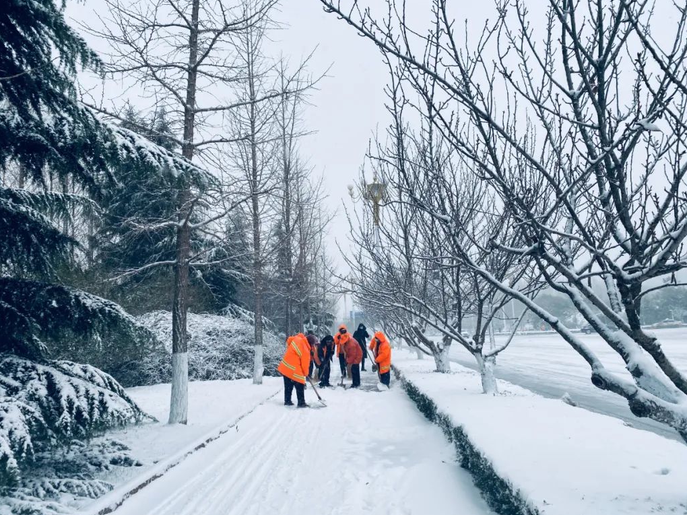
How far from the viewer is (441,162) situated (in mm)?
7279

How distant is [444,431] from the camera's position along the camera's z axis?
19.7 feet

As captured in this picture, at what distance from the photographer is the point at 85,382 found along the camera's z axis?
13.0 ft

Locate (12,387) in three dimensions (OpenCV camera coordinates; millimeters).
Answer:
(-2644, 1039, 3488)

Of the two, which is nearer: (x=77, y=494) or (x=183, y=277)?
(x=77, y=494)

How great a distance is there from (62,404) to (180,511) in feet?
4.54

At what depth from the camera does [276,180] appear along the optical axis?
8899 millimetres

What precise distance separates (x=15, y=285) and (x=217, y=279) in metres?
15.3

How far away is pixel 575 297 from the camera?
323cm

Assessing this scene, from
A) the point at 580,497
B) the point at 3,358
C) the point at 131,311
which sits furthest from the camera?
the point at 131,311

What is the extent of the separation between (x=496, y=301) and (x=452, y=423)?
3.67 metres

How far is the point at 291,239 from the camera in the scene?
1632 cm

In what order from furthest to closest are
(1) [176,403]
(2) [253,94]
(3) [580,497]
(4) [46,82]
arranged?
1. (2) [253,94]
2. (1) [176,403]
3. (4) [46,82]
4. (3) [580,497]

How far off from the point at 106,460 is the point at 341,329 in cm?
883

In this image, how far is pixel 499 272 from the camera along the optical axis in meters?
7.28

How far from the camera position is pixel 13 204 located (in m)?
4.27

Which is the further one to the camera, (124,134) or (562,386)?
(562,386)

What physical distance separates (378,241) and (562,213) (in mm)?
4121

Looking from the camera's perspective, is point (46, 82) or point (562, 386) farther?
point (562, 386)

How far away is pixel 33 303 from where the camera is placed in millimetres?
4156

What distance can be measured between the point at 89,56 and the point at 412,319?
27.4 feet

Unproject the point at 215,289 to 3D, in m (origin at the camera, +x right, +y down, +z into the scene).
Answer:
(-5.66, 1.40, 19.22)

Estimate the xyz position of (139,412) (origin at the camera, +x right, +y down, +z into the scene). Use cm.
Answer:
(-214, 162, 454)
